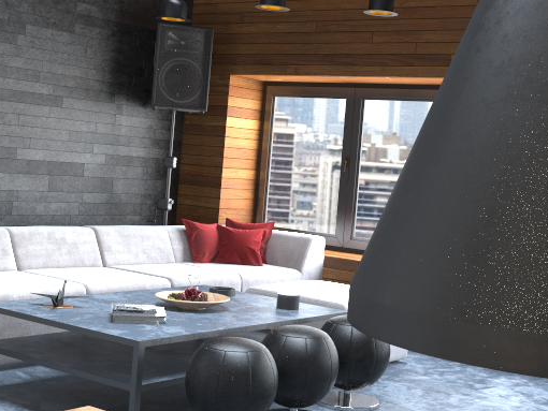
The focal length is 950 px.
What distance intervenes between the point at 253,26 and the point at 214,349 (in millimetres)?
4511

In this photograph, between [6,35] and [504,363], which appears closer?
[504,363]

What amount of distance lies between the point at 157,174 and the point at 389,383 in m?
3.50

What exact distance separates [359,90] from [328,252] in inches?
54.2

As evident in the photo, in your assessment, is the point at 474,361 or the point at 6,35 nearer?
the point at 474,361

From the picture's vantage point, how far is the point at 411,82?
7.41 metres

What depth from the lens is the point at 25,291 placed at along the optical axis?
17.6 feet

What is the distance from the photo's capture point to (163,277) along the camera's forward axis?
6302 millimetres

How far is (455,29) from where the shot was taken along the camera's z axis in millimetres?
6849

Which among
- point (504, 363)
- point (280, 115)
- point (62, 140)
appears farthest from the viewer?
point (280, 115)

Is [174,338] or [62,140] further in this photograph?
[62,140]

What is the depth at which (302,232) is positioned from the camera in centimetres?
828

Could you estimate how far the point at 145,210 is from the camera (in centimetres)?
829

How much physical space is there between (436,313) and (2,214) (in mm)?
5658

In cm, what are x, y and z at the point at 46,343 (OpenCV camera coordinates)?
(-113, 69, 491)

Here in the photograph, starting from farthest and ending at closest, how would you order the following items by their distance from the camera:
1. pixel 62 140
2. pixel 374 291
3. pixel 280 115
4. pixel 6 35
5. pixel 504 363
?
pixel 280 115 → pixel 62 140 → pixel 6 35 → pixel 374 291 → pixel 504 363

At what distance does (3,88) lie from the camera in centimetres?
709

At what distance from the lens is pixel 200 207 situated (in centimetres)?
840

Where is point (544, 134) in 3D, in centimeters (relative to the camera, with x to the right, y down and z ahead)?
(59, -15, 203)

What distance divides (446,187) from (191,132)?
645 cm

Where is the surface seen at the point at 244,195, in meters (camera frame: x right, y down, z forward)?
(-0.26, -0.09, 8.50)

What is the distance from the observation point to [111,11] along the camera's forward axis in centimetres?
778

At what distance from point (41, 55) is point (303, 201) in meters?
2.48
